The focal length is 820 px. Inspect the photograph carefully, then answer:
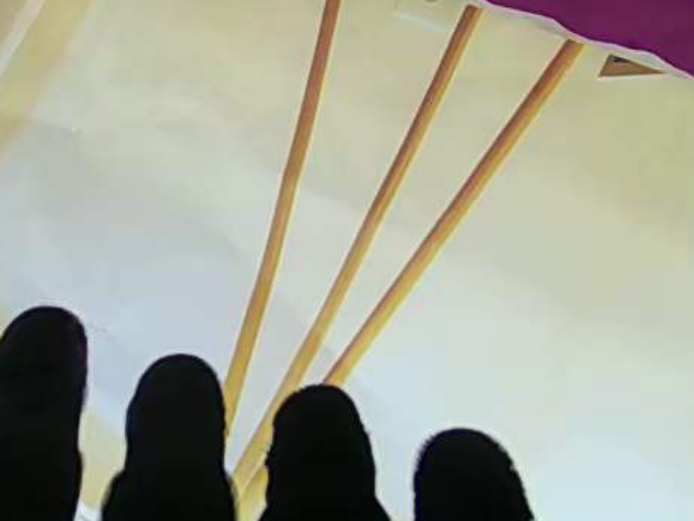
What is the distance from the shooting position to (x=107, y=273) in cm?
61.5

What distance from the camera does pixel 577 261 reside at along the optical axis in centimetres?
56.7

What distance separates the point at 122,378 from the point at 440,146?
276 mm

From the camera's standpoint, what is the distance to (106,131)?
2.089ft

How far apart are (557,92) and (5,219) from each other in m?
0.398

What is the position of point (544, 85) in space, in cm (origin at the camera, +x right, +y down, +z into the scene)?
(11.6, -10.8, 58.0)

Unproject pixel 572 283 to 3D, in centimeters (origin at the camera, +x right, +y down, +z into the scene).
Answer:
(13.2, 1.6, 56.6)

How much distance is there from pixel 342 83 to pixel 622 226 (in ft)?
0.664

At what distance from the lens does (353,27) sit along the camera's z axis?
617 millimetres

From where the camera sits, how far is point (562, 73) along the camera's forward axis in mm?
581

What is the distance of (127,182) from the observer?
2.063ft

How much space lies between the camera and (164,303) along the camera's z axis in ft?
2.016

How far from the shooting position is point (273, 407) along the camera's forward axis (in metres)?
0.599

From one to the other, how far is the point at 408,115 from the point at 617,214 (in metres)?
0.144

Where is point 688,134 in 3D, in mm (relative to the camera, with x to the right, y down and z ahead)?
(189, -70, 557)

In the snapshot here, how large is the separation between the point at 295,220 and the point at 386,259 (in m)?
0.071

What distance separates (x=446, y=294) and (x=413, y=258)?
3.3 centimetres

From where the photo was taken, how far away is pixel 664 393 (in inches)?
21.63
